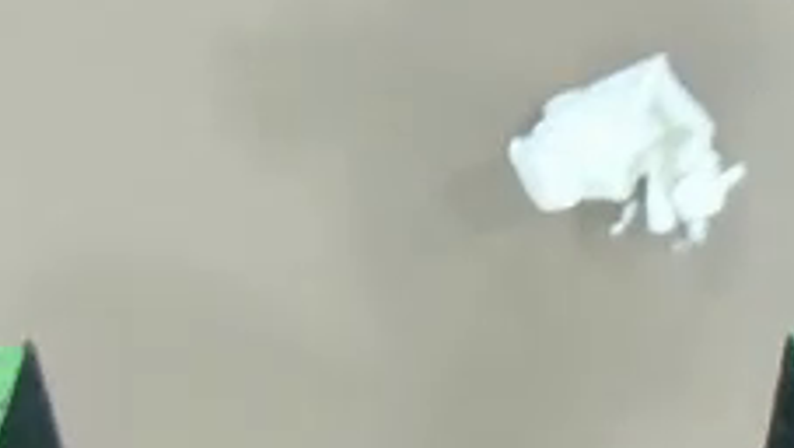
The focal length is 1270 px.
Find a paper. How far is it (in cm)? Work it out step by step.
Pixel: (620, 141)
Opposite edges: (558, 211), (707, 119)
Apparent size = sqrt((707 - 558)^2 + (211 - 119)^2) = 175 px
Actual size ≈ 6.0 cm
Distance from the camera = focal length * actual size / apparent size = 1270 * 6.0 / 175 = 43.5 cm
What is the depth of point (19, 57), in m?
0.434
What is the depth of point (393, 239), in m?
0.443
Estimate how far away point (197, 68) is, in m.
0.436
